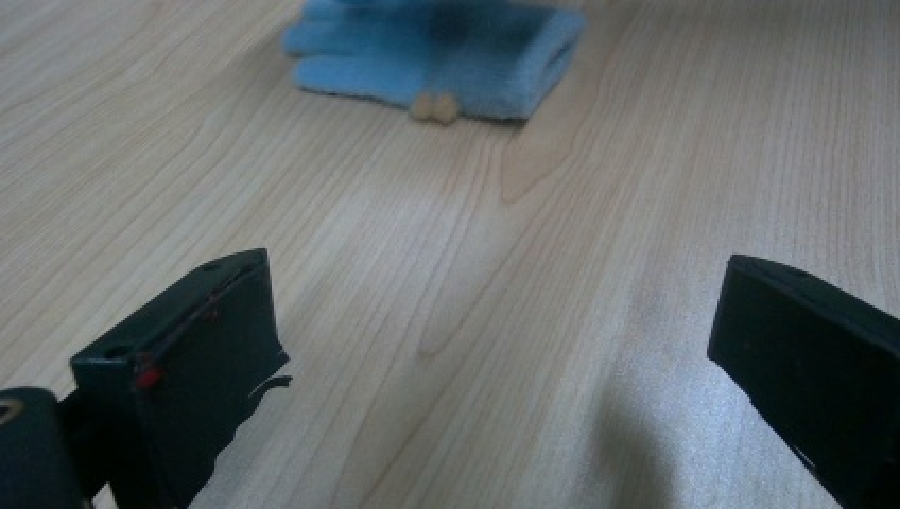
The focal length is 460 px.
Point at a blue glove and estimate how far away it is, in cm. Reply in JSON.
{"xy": [478, 54], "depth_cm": 17.4}
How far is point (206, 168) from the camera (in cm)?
17.4
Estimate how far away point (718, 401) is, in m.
0.115
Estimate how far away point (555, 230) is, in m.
0.147
